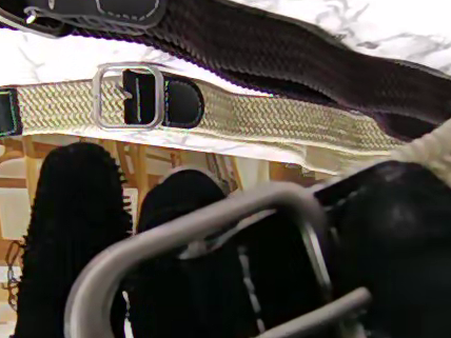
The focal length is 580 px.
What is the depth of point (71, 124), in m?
0.391
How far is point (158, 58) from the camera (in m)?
0.347
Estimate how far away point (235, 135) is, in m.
0.412
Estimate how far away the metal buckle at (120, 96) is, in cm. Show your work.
True size ≈ 4.6 cm
Edges: (93, 96), (165, 96)
Size in the image = 165 − 93 = 72 px
Distance = focal length × true size ÷ size in the image = 580 × 4.6 ÷ 72 = 37.1 cm
